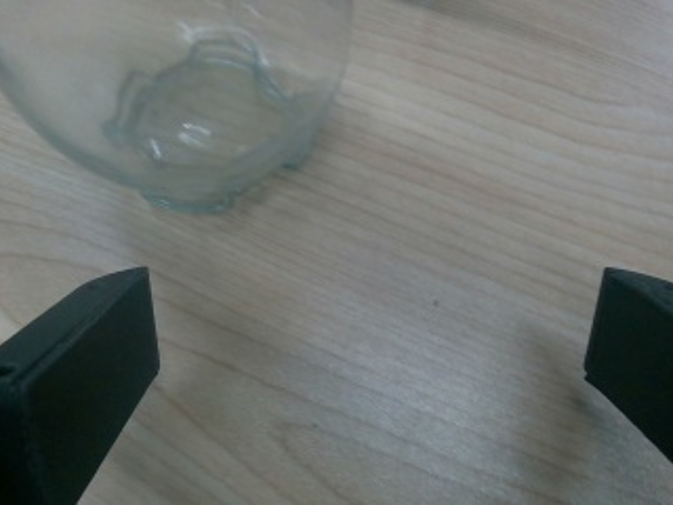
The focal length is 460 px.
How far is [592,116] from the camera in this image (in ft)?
0.464

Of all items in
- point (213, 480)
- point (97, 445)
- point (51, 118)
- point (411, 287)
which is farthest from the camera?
point (51, 118)

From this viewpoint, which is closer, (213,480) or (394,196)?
(213,480)

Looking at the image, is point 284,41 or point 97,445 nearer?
point 97,445

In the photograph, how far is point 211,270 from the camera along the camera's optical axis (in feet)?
0.385

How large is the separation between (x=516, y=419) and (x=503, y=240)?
0.045m

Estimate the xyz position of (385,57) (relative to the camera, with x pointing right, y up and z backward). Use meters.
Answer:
(0.016, 0.065, -0.152)

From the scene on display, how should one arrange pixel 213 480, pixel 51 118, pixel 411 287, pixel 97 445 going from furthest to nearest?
pixel 51 118
pixel 411 287
pixel 213 480
pixel 97 445

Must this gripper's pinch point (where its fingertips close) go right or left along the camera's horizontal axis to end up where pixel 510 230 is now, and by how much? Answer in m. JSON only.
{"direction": "right", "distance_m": 0.039}

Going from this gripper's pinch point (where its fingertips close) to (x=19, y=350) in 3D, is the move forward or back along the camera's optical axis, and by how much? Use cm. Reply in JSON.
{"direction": "back", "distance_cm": 5.4}

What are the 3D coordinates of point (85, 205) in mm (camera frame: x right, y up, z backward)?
(-70, 13, -126)

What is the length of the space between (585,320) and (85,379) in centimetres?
10.8

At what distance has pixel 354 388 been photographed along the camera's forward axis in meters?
0.104

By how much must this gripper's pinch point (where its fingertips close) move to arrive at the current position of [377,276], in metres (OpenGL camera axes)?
(0.003, 0.000, -0.004)

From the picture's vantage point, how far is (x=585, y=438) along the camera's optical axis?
10.0 centimetres

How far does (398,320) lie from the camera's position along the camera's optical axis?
0.111 m

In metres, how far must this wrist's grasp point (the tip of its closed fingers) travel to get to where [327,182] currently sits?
0.033

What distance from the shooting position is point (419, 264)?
0.388 feet

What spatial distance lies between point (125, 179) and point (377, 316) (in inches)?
3.21

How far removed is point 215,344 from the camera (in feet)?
0.356

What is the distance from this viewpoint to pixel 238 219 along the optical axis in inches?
4.89

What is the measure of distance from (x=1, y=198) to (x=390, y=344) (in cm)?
11.5

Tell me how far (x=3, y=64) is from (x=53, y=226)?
0.072m

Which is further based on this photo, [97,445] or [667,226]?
[667,226]

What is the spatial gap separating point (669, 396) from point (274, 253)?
8.6 cm

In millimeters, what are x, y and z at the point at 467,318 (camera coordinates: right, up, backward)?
(32, -16, -112)

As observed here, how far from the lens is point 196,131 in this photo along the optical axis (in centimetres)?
13.8
